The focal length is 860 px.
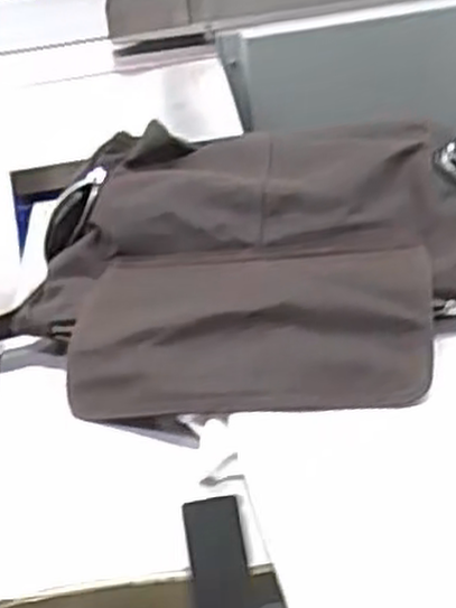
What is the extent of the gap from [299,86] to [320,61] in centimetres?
4.4

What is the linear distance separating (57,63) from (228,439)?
0.737m

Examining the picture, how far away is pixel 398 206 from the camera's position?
0.592m

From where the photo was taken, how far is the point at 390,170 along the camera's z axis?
2.017 ft

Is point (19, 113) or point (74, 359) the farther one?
point (19, 113)

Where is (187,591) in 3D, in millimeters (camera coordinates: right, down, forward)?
(-20, 144, 421)

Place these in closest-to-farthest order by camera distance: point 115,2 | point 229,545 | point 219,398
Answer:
point 229,545 → point 219,398 → point 115,2

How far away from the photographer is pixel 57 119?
106.4 centimetres

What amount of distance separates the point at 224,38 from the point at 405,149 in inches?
20.38

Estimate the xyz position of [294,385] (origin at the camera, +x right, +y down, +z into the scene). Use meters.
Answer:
(0.038, 0.047, 0.491)

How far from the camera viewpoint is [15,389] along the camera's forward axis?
56.4cm

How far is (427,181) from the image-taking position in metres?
0.602

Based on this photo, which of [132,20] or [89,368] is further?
[132,20]

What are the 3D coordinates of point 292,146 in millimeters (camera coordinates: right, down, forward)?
(49, -118, 663)

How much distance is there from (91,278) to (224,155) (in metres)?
0.157

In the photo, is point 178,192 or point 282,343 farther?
point 178,192

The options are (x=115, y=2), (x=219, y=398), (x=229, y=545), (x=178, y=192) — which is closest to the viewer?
(x=229, y=545)

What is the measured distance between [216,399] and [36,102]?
66.5 cm

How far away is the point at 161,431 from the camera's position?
506 mm

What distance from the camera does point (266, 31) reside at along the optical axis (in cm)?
110.8

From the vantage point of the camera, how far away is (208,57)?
1066 millimetres

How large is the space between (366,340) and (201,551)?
16.1cm

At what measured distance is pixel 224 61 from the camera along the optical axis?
107.5 cm
